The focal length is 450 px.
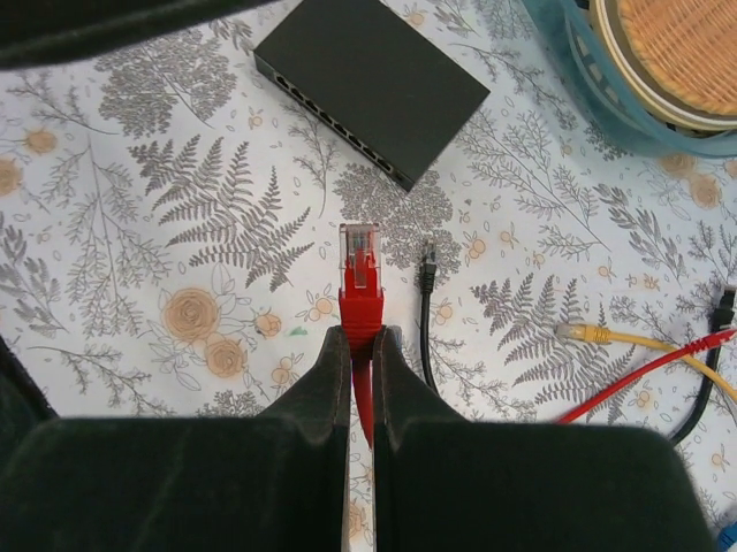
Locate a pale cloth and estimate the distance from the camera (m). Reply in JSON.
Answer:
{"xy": [150, 299], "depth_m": 0.332}

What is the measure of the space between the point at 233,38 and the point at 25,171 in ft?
0.618

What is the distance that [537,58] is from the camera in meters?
0.390

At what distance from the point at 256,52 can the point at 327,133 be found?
0.259ft

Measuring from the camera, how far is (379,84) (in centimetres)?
34.4

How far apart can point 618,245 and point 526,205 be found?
8.6 centimetres

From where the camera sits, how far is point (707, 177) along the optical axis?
39.4 centimetres

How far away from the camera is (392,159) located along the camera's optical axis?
338 millimetres

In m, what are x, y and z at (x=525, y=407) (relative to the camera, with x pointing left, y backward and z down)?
(-0.122, -0.352, 0.099)

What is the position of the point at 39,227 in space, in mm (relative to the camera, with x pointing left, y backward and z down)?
(243, -330, -40)

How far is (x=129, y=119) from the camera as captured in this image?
34.6 cm

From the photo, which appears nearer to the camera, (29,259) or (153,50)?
(29,259)

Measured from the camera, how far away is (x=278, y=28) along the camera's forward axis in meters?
0.342

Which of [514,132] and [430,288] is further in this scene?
[514,132]

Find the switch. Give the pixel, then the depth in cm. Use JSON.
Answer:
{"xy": [374, 86], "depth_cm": 34.4}

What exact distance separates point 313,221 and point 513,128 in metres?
0.186

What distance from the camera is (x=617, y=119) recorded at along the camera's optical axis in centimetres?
35.4

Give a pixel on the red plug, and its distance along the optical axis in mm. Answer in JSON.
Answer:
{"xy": [361, 270], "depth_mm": 131}

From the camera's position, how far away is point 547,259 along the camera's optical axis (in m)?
0.368
